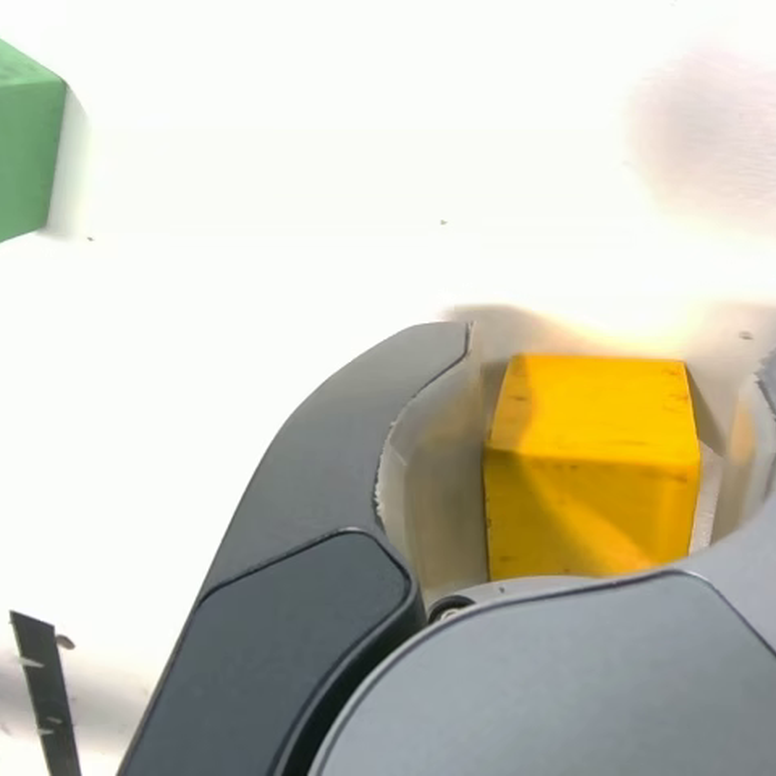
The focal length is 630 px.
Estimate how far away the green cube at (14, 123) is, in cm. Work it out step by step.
Real size: about 4.1 cm
Edge pixels: (14, 49), (14, 236)
Apparent size = 236 - 49 = 187 px
Distance from the camera = focal length * real size / apparent size = 630 * 4.1 / 187 = 13.8 cm
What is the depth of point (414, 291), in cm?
14.6
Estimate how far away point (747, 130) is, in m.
0.12
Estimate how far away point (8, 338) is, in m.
0.18
